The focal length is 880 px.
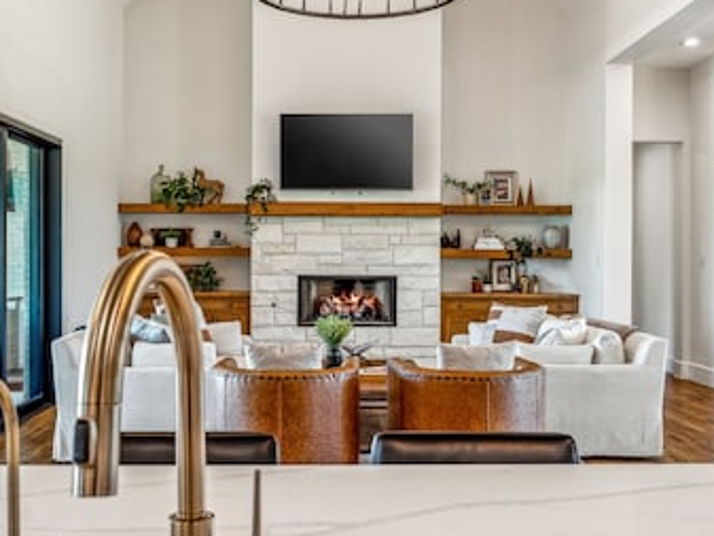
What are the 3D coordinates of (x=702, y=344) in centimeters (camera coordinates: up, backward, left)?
(-73, -844, -328)

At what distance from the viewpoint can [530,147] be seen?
885 cm

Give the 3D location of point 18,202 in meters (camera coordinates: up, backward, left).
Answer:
(0.46, -6.15, 2.39)

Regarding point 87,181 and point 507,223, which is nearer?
point 87,181

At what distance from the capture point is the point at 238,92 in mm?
8687

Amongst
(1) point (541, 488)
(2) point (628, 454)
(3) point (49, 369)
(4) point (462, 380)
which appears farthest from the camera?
(3) point (49, 369)

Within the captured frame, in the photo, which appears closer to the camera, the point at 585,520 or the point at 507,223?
the point at 585,520

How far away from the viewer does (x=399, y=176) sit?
26.6 ft

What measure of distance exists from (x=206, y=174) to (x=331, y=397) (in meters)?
4.95

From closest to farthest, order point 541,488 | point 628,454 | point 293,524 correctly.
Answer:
1. point 293,524
2. point 541,488
3. point 628,454

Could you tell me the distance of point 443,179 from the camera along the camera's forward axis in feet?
28.9

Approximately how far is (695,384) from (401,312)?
289cm

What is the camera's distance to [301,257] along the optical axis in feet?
26.6

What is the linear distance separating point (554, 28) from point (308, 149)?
285 centimetres

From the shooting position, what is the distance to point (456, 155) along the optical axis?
29.0 feet

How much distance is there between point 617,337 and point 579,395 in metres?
0.46

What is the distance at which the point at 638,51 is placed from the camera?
7.00 meters

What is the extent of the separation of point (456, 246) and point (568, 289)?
1.16 meters

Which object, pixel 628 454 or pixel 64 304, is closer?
pixel 628 454

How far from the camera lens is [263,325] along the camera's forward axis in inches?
319

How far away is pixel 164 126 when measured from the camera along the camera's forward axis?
341 inches

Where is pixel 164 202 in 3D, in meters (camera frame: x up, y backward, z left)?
(0.63, -8.39, 1.85)

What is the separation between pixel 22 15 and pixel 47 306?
216cm
